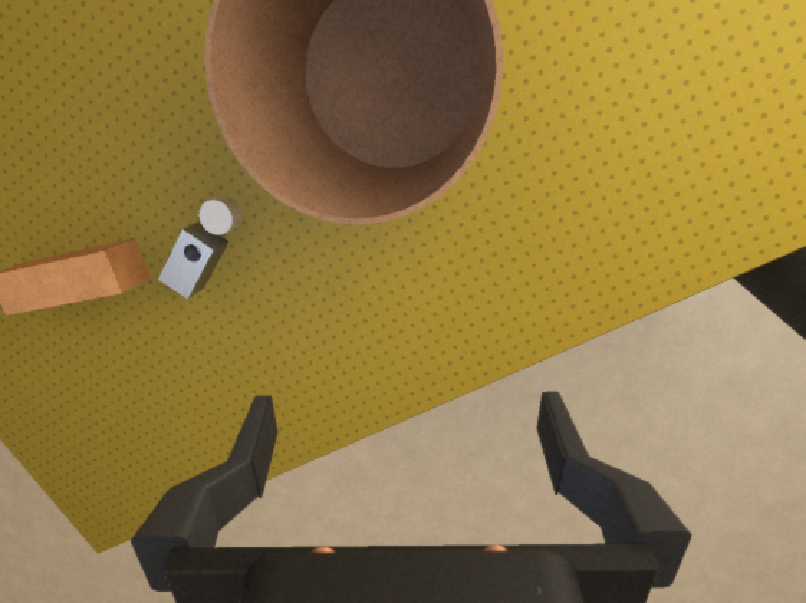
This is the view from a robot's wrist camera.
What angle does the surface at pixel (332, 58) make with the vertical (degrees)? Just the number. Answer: 90
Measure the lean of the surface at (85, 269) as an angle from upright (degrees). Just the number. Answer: 90
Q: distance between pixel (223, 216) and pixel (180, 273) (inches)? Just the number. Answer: 3
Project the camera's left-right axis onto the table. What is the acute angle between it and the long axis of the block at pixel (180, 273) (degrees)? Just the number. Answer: 57
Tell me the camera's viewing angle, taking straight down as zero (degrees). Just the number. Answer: 23
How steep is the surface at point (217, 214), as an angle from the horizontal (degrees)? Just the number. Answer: 0
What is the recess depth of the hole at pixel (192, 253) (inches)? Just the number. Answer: 1
